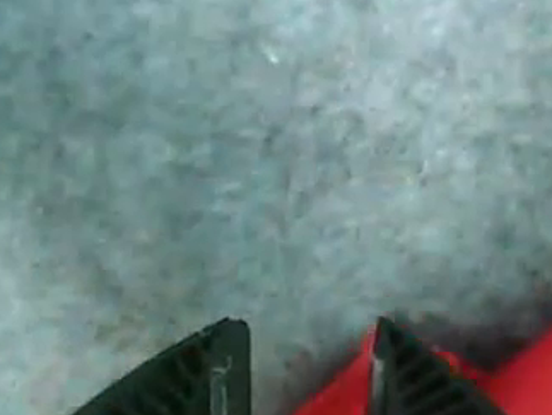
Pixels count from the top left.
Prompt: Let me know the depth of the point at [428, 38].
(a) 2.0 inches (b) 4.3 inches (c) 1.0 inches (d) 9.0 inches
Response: (b)

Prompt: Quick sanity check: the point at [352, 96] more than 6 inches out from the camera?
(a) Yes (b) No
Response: (b)

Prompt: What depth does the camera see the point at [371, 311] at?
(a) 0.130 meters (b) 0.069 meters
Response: (a)

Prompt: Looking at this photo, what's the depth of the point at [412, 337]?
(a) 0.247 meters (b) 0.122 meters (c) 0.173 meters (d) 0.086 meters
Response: (b)

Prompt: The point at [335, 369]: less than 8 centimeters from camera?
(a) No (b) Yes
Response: (a)

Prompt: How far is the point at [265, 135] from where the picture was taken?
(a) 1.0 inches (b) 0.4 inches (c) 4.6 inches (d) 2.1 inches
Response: (c)

